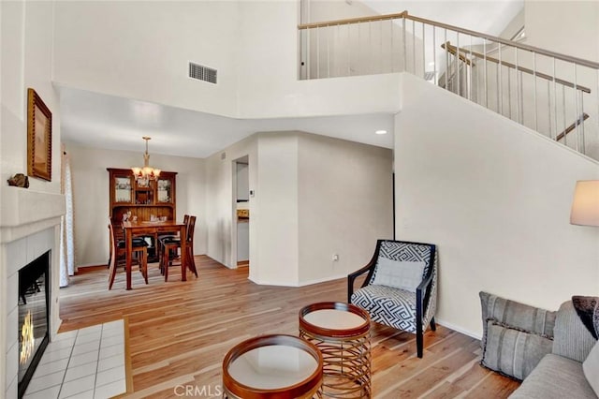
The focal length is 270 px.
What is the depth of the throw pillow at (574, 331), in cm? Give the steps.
Opposite edges: (571, 300), (571, 359)
True span ≈ 33.4 cm
Span in pixels = 359 − 300 = 59 px
Depth = focal length × true span ÷ span in pixels = 270 × 33.4 ÷ 59 = 152.8 cm
